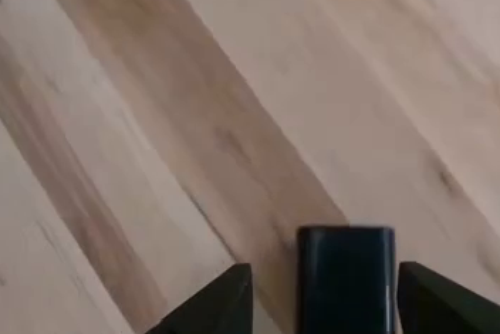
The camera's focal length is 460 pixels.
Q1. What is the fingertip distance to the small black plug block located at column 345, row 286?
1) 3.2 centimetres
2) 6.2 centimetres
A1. 1

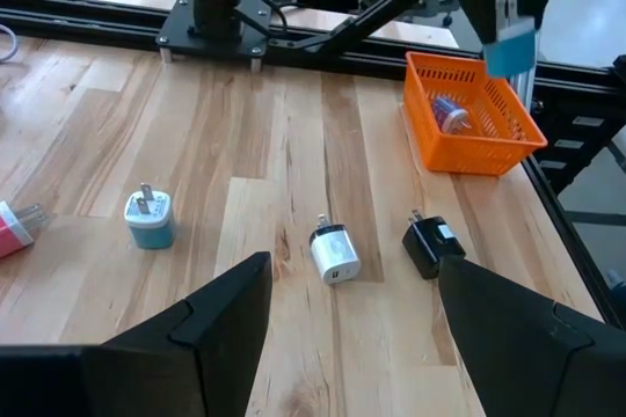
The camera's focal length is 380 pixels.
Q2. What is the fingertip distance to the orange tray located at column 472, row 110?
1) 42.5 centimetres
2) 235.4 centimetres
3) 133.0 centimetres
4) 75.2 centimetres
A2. 1

